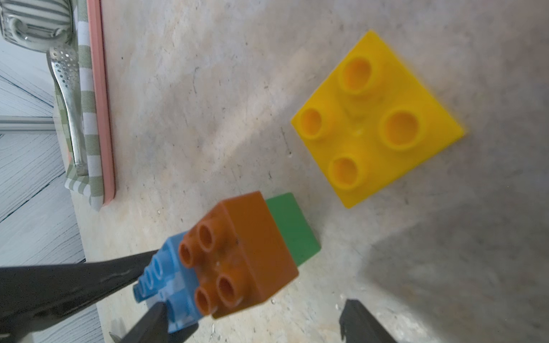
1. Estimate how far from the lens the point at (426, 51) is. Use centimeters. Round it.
approx. 8 cm
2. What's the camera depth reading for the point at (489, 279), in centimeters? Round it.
approx. 8 cm
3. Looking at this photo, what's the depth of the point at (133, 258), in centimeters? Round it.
approx. 11 cm
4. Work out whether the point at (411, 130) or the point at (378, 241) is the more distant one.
the point at (378, 241)
